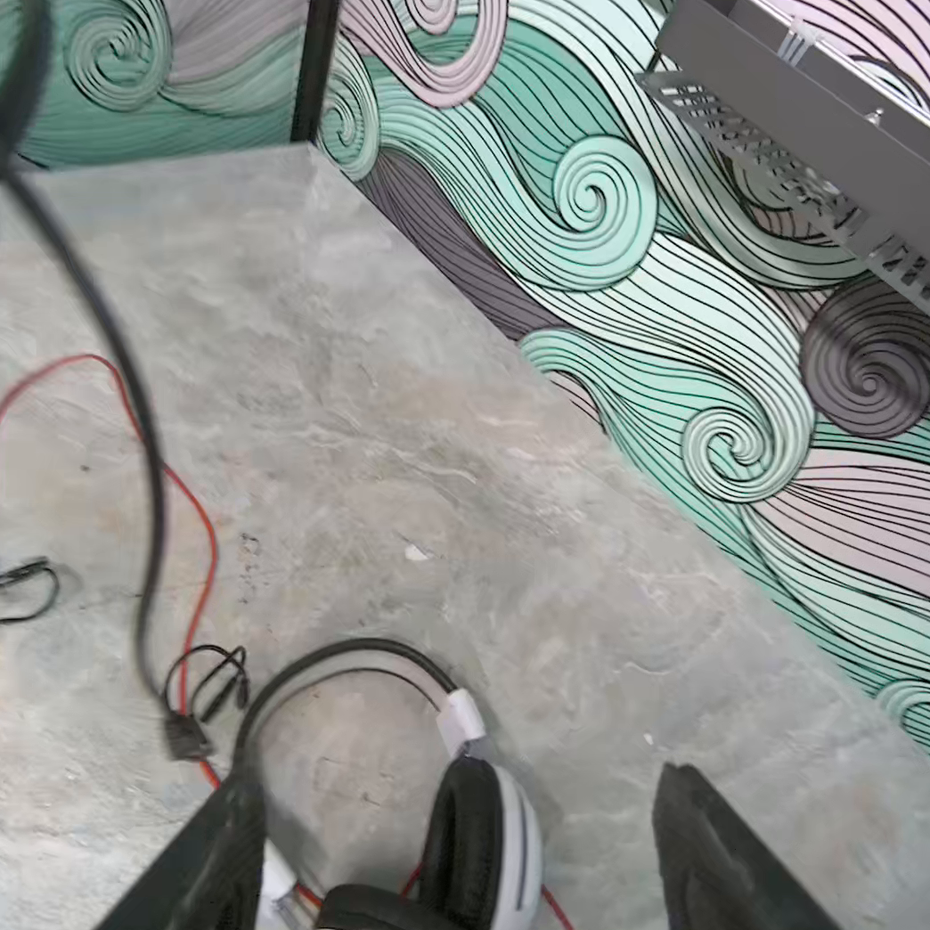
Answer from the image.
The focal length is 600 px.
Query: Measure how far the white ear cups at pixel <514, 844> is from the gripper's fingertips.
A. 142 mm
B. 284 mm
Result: B.
